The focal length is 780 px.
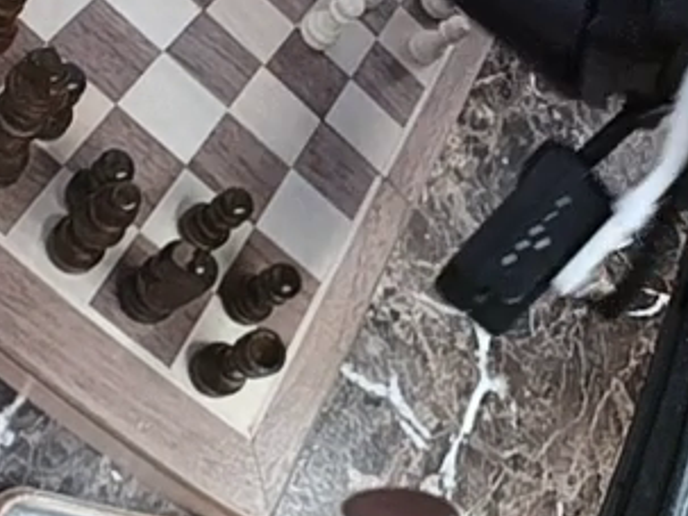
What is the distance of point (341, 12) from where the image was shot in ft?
0.937

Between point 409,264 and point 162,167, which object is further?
point 409,264

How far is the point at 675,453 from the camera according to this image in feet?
1.379

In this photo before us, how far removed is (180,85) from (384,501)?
0.198 meters

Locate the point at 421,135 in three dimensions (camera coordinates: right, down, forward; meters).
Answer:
(0.033, -0.052, 0.326)

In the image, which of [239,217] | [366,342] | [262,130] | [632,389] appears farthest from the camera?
[632,389]

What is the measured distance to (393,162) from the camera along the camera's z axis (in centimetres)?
31.0

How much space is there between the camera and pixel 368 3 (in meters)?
0.324

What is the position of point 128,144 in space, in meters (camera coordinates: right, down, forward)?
(-0.069, -0.036, 0.240)

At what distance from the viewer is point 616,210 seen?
0.201 meters

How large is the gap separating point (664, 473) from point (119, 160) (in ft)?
1.158

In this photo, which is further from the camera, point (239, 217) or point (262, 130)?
point (262, 130)

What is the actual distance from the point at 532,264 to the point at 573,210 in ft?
0.060

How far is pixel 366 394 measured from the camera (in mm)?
299

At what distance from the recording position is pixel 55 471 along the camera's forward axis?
0.216m

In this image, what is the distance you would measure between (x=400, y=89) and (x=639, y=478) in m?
0.243

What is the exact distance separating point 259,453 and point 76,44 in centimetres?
14.2

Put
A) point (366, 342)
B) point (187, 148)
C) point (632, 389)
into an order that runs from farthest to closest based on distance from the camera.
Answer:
point (632, 389), point (366, 342), point (187, 148)

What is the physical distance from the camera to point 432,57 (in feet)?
1.119

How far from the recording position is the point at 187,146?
253mm

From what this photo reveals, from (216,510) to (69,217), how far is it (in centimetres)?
9.5

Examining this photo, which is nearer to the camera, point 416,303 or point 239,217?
point 239,217

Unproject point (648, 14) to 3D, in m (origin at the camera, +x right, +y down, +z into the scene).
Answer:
(0.076, -0.060, 0.178)
